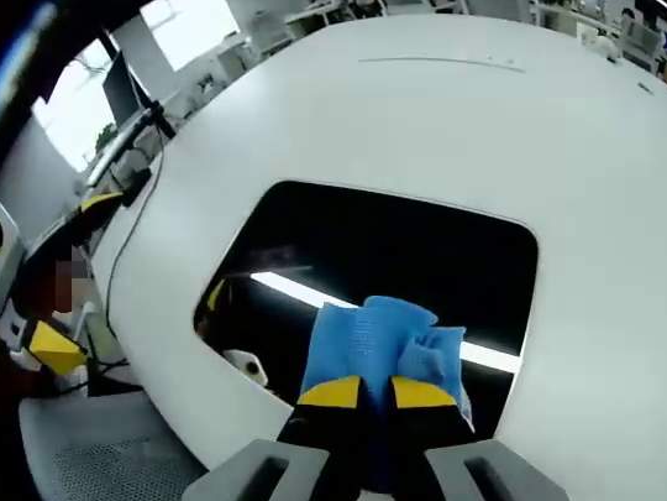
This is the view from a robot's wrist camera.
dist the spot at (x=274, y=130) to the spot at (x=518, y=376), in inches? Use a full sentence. The real-world distance between the spot at (x=274, y=130) and the spot at (x=518, y=376) is approximately 14.3 inches.
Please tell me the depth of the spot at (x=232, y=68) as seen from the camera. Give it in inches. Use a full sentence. The estimated depth of the spot at (x=232, y=68) from the camera is 130.6 inches.
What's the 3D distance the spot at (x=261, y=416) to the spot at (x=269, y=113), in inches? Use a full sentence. Taking depth into account, the spot at (x=261, y=416) and the spot at (x=269, y=113) are 15.6 inches apart.
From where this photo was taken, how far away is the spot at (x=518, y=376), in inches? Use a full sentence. The spot at (x=518, y=376) sits 4.0 inches from the camera.
